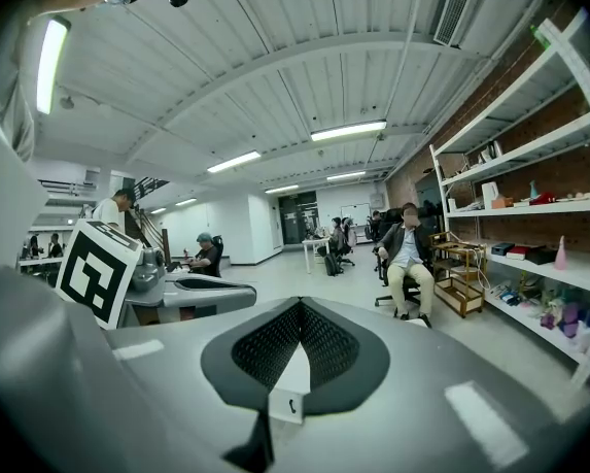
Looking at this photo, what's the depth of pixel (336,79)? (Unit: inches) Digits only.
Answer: 52.7
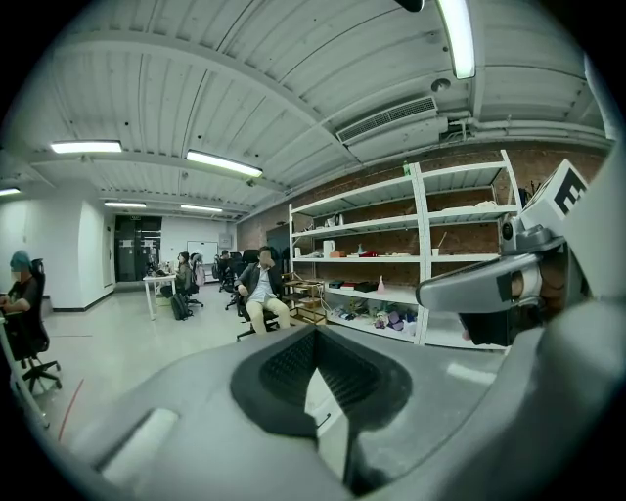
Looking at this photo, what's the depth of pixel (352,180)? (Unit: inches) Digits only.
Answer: 94.5
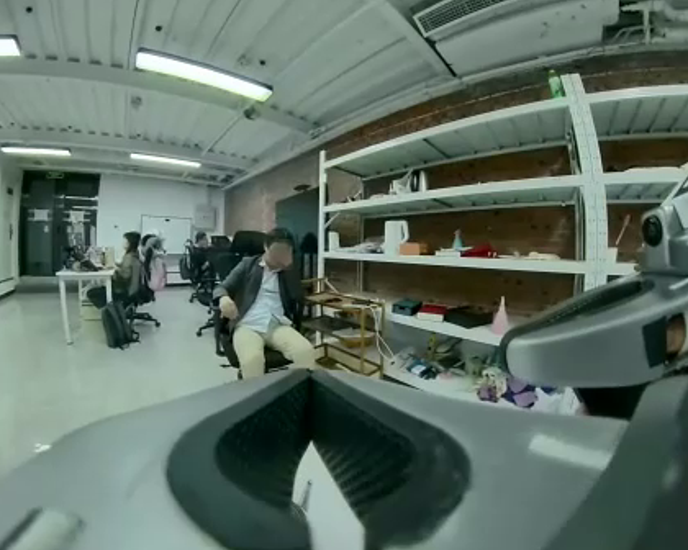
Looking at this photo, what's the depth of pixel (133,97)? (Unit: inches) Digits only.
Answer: 72.1
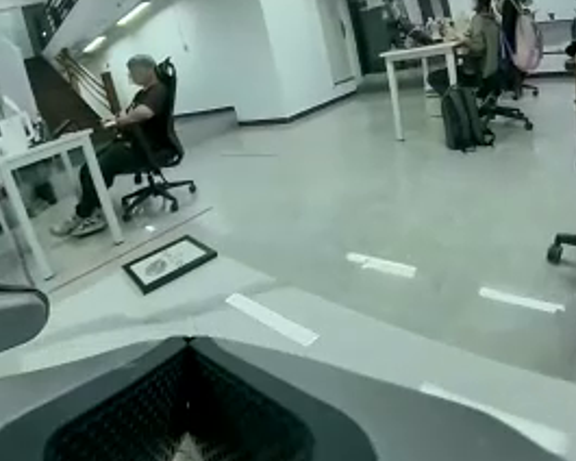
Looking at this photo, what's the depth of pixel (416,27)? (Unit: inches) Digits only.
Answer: 91.4
